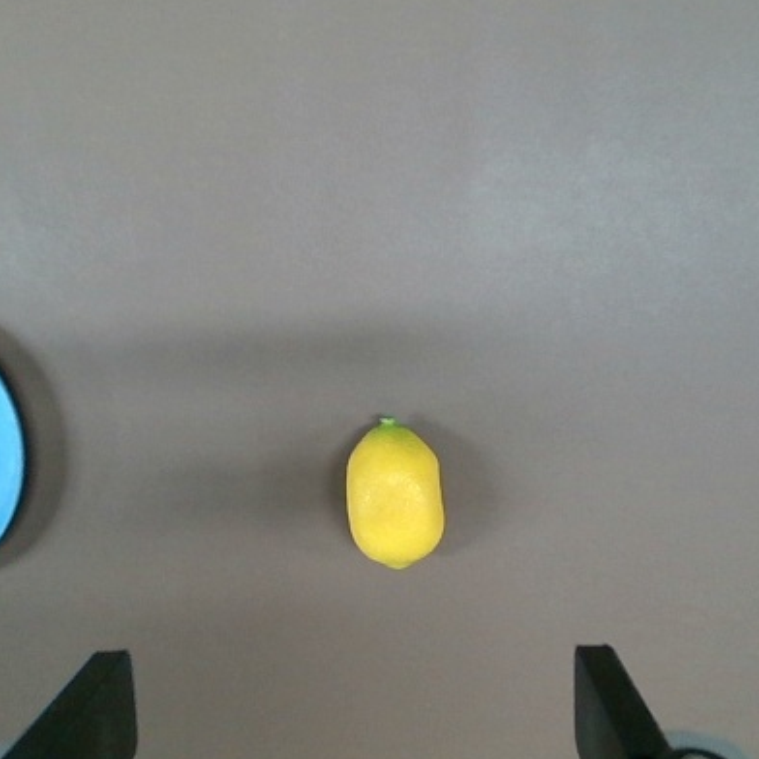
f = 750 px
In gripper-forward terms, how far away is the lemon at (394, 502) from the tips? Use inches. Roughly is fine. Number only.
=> 11
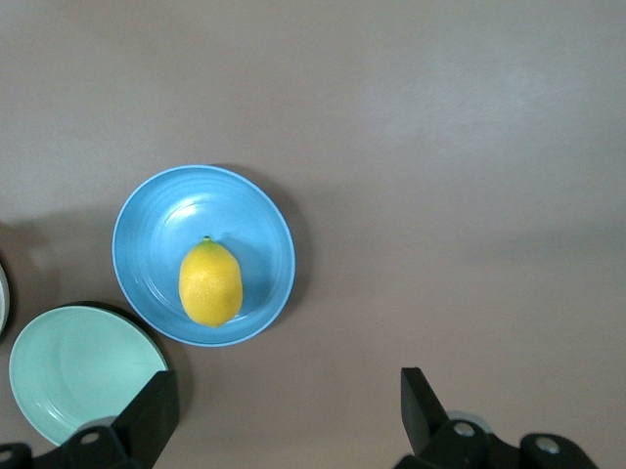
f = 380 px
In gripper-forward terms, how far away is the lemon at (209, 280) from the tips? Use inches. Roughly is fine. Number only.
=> 8
